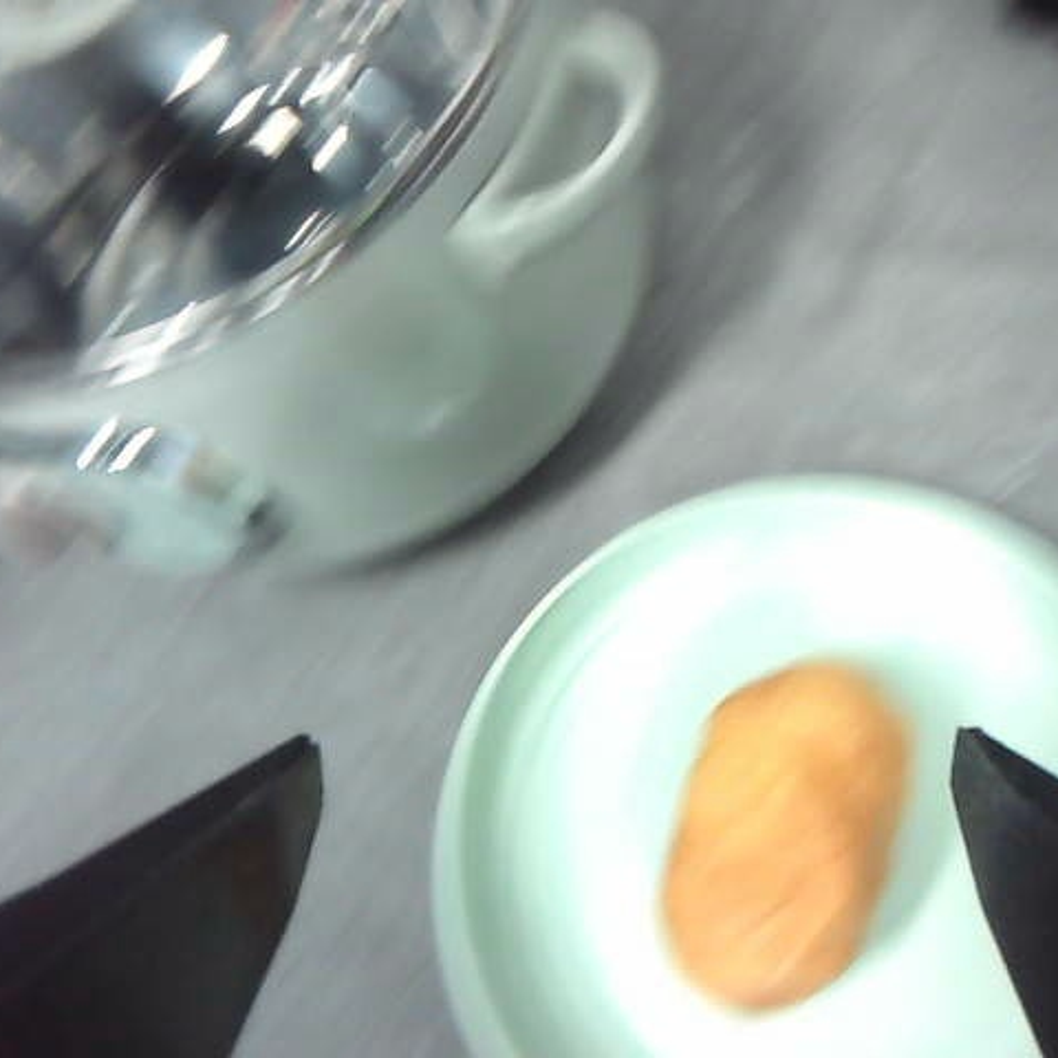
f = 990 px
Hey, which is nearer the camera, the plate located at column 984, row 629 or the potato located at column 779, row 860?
potato

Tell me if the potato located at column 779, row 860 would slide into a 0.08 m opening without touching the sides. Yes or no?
yes

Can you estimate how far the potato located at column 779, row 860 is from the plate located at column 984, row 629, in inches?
4

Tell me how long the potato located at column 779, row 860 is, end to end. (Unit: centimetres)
8

